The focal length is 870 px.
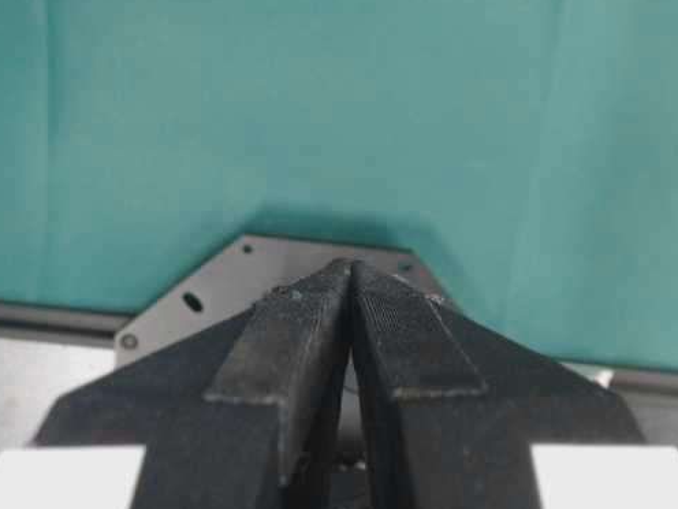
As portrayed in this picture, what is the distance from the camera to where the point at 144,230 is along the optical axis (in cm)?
44.7

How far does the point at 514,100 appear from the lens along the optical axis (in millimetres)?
429

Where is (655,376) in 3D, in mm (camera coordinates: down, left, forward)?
(66, -171, 469)

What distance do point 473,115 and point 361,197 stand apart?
0.227ft

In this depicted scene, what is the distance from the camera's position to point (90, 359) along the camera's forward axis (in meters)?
0.468

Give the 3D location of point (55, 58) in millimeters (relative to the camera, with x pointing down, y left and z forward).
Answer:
(-96, 138, 422)

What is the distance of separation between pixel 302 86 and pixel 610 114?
153 millimetres

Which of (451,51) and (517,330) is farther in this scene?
(517,330)

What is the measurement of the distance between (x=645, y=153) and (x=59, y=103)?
0.293m

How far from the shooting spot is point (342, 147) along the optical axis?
1.428 ft

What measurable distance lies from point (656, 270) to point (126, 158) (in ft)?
0.917

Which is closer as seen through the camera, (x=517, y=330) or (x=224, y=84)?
(x=224, y=84)

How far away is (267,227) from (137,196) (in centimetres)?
6.8

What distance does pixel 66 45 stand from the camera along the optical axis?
0.420 meters

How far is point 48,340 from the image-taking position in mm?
459

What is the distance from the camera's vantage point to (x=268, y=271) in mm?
436

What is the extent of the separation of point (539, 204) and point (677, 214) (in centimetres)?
7.2

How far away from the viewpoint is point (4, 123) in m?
0.431

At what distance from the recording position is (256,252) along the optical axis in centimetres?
43.5

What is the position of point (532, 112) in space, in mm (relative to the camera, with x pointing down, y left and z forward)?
(-70, -96, 431)
